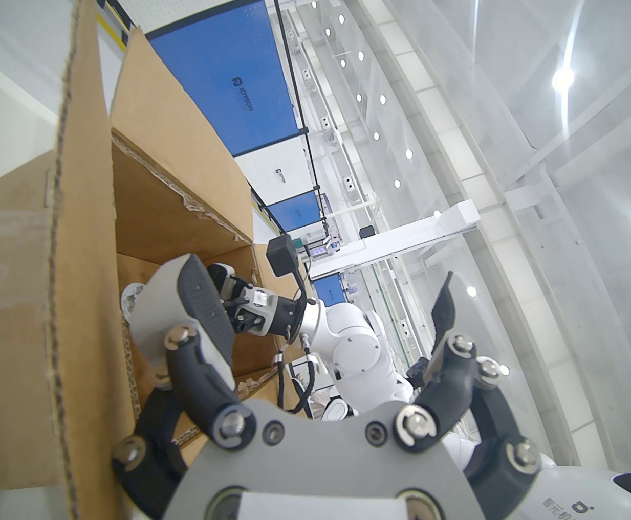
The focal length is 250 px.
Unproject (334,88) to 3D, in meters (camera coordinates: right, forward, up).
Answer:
(0.597, 7.528, 5.385)

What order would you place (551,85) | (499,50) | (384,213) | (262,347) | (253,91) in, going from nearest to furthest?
(262,347) → (253,91) → (551,85) → (499,50) → (384,213)

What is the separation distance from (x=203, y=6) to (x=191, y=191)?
221.2 centimetres

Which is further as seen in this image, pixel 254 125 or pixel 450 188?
pixel 450 188

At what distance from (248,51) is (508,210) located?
4.918 metres

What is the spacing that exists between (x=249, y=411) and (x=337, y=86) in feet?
30.562

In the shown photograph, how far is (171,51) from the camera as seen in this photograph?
5.878 feet

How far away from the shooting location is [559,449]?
3996mm

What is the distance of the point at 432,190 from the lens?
553.3 cm

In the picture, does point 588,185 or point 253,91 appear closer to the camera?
point 253,91

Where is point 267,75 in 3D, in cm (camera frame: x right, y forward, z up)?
(-43.2, 215.8, 165.5)

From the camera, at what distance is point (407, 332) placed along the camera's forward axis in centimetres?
685.9

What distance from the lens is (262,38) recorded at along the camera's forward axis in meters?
1.861

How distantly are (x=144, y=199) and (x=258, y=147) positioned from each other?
3.008 m

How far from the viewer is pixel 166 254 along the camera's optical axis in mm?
392

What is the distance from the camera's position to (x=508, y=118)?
3974mm

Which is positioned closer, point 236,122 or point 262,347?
point 262,347

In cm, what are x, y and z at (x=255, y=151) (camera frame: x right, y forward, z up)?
(-73.6, 298.9, 132.5)

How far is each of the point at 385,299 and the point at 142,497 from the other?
24.767 feet

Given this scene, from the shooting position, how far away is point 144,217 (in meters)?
0.285

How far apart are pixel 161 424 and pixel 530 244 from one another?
568.6cm

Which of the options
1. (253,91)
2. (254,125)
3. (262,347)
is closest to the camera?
(262,347)

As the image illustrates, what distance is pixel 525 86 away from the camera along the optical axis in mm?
3529
